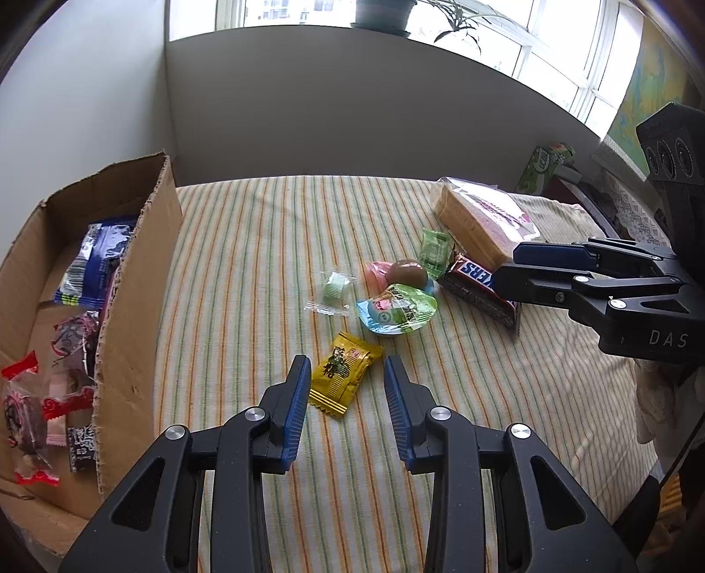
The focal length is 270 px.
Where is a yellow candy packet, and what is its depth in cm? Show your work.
Position in the image: (344, 379)
Edge pixels: (322, 359), (359, 384)
Size in the image = √((359 − 322)² + (384 − 359)²) = 45 px
Actual size ≈ 2.4 cm
Depth = focal length × actual size / size in the image = 270 × 2.4 / 45 = 14.4 cm
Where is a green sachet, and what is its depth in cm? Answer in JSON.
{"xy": [434, 249], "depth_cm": 20.8}
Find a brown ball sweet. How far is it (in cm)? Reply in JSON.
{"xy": [407, 273], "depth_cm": 17.7}
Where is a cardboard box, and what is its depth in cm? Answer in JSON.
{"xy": [132, 299], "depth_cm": 10.1}
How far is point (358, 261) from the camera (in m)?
0.197
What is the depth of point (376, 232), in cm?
21.8
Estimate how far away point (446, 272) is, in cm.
18.1
